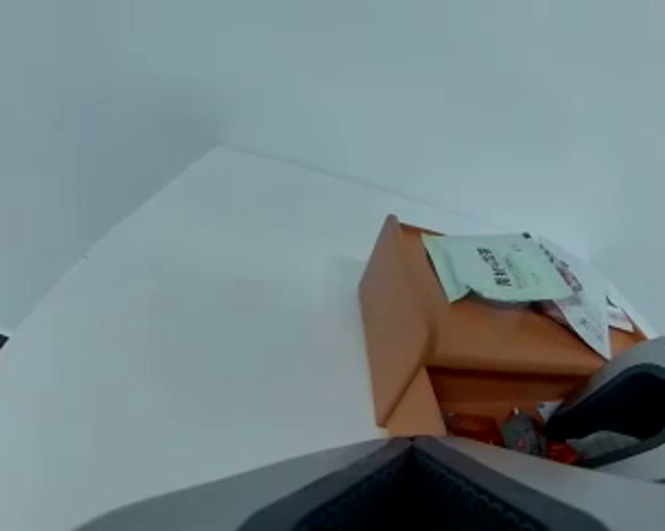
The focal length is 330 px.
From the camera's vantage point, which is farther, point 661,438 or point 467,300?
point 467,300

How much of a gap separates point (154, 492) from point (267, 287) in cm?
17.5

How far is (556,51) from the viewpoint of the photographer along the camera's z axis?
41.2cm

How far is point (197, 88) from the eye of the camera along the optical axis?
48.7 centimetres

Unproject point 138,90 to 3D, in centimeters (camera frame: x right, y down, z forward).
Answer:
(-32.2, -27.8, 48.8)

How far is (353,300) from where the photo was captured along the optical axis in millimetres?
298

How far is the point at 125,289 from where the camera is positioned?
0.237 m

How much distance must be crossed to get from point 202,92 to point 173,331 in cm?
42.4

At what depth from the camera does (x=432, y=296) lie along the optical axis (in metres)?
0.199

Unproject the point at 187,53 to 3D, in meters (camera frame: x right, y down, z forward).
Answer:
(-0.234, -0.320, 0.459)

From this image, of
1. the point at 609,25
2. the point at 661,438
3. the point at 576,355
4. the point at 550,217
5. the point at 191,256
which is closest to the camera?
the point at 661,438

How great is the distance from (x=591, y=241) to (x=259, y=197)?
2.274 feet

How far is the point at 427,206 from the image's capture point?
1.837ft

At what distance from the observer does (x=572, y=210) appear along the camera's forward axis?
0.562 metres

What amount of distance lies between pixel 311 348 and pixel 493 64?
0.509 metres

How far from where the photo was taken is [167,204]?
347 millimetres

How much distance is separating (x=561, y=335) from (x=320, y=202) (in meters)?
0.338

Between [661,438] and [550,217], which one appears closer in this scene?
[661,438]

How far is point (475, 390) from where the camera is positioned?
0.646ft

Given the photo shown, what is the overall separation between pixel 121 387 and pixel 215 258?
14.1 centimetres

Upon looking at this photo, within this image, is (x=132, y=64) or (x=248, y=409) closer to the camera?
(x=248, y=409)

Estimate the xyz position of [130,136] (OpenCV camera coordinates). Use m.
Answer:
(-0.350, -0.217, 0.528)

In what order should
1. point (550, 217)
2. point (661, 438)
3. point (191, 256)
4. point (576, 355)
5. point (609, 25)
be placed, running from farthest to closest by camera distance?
point (550, 217)
point (609, 25)
point (191, 256)
point (576, 355)
point (661, 438)
